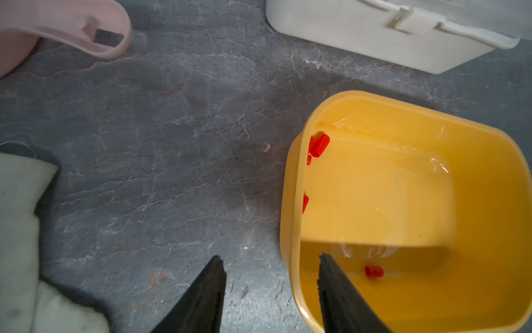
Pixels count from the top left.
Measure the gap from the fingertips to the smooth yellow storage box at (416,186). [m]
=> I'd put it at 0.218 m.
